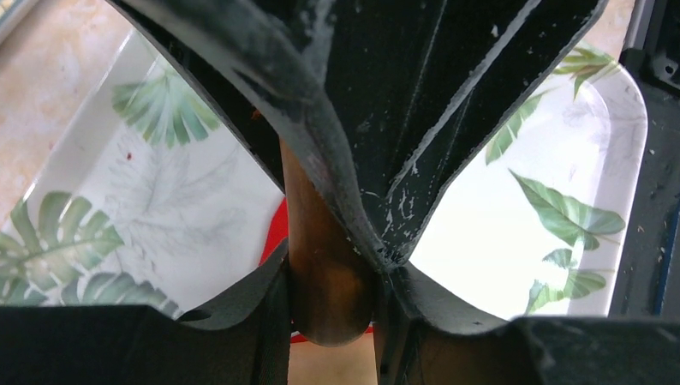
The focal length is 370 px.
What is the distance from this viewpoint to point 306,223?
9.8 cm

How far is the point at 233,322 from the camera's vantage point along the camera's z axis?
6.5cm

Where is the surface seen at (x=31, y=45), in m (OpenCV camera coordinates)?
(-0.172, -0.082, 0.204)

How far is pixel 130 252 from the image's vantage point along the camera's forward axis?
7.45 inches

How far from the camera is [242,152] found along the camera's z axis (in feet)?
0.682

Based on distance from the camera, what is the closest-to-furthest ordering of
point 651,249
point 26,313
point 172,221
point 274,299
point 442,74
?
point 26,313
point 442,74
point 274,299
point 172,221
point 651,249

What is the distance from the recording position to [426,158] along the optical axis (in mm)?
84

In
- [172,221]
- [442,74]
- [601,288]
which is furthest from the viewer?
[601,288]

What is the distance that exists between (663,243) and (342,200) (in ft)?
0.922

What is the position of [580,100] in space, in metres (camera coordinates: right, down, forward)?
(0.167, -0.064, 0.256)

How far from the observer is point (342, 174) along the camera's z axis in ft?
0.199

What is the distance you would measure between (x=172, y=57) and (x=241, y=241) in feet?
0.444

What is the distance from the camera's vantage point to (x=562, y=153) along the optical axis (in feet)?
0.803

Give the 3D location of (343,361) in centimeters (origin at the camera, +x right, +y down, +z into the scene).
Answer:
(0.2, 9.0, 19.5)

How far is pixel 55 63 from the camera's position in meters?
0.205

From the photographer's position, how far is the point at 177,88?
209 mm

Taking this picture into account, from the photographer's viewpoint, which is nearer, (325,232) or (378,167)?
(378,167)

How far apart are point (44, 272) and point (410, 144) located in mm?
200

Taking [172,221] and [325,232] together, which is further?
[172,221]

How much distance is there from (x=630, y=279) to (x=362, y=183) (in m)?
0.252

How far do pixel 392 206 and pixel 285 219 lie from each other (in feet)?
0.415

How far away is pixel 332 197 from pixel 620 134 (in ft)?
0.880
